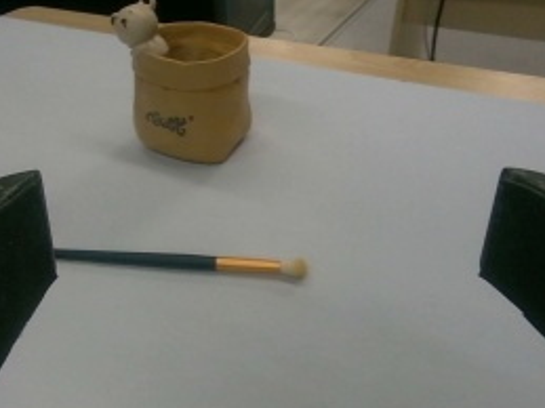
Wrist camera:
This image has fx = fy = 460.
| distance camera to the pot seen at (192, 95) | 28.8 centimeters. |
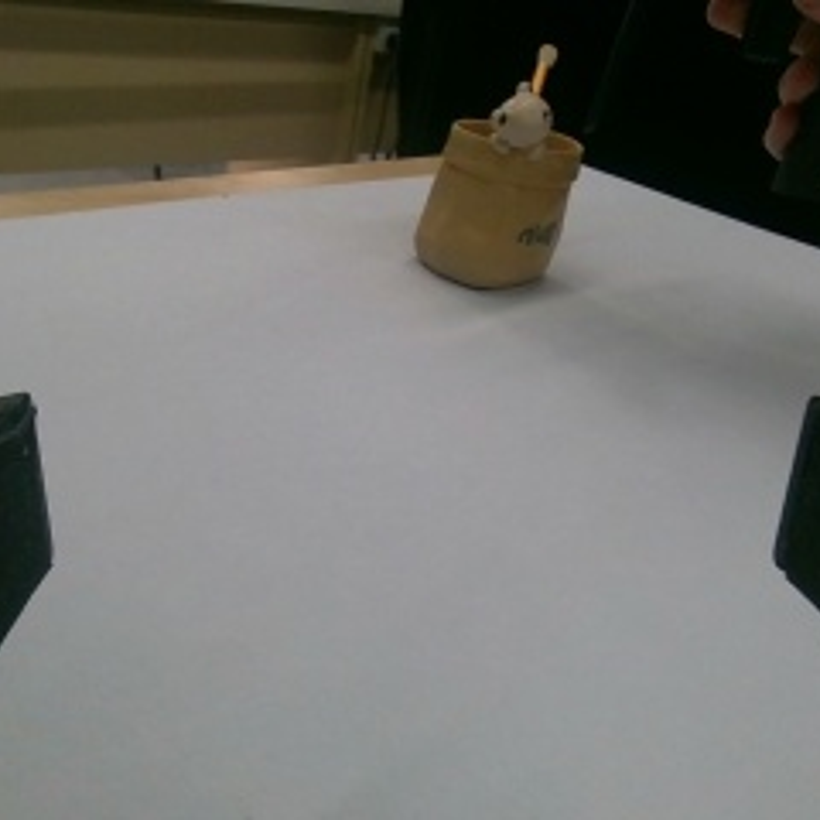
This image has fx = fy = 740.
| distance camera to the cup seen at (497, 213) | 38.9 centimeters. |
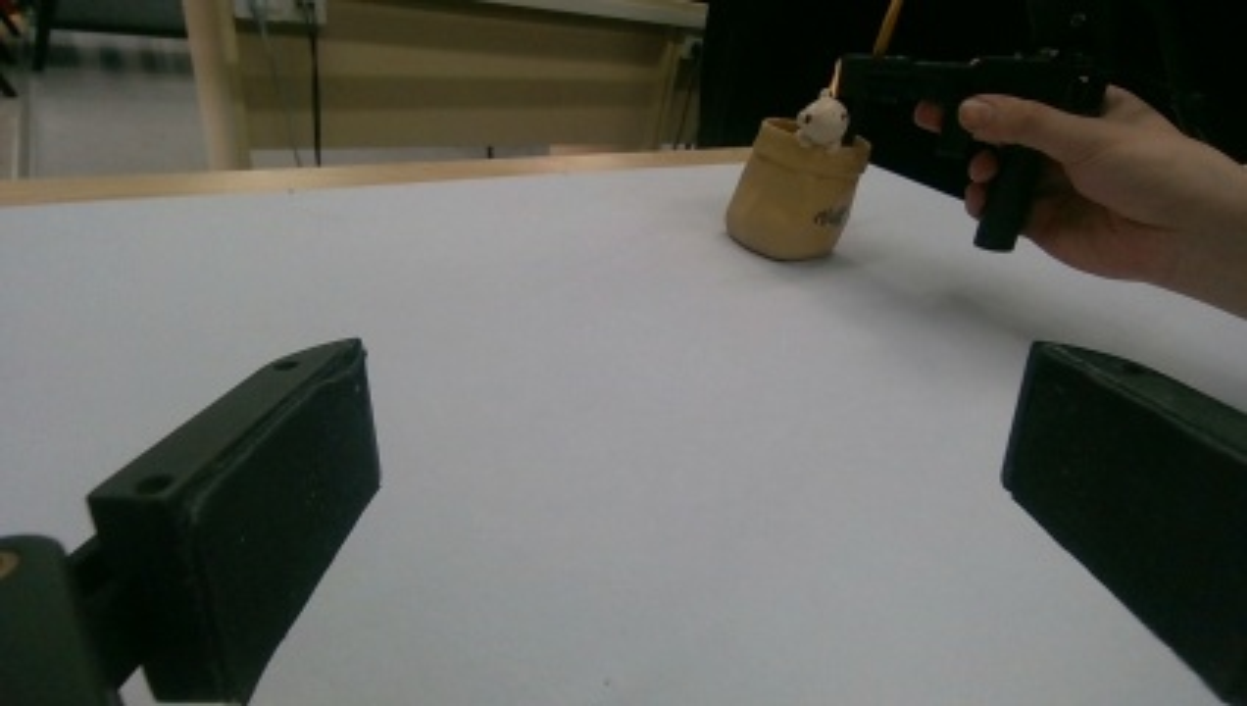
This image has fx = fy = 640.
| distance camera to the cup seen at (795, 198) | 39.8 centimeters. |
